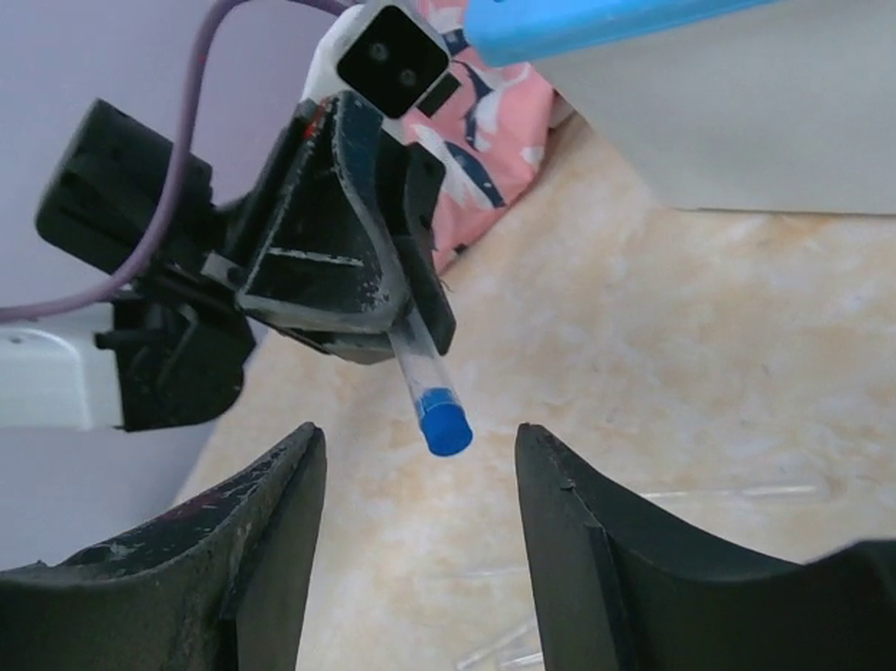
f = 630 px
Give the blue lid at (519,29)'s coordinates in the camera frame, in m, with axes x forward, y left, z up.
(0.293, -0.037, 0.151)
